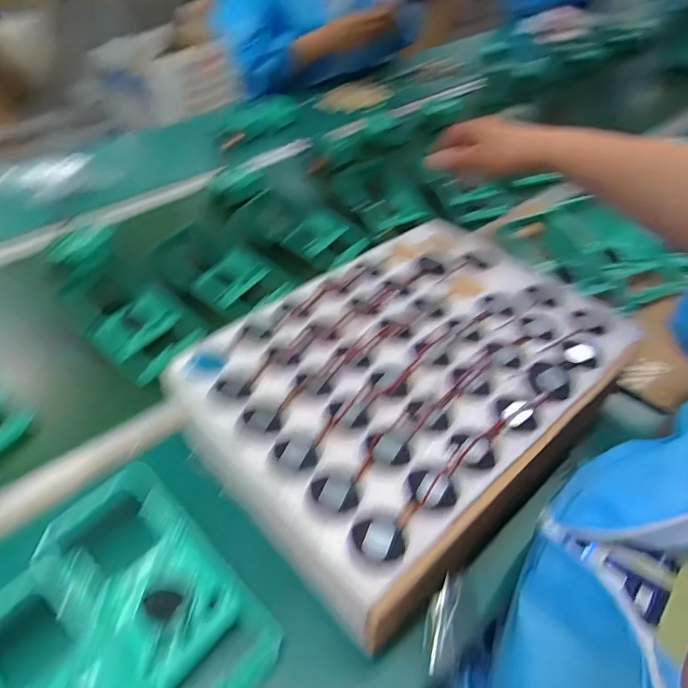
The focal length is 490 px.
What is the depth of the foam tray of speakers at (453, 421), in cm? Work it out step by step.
Opposite edges: (629, 319), (335, 621)
Physical span ≈ 34.7 cm
Apparent span = √((629 − 335)² + (621 − 319)²) = 421 px
Depth = focal length × physical span / apparent span = 490 × 34.7 / 421 = 40.4 cm
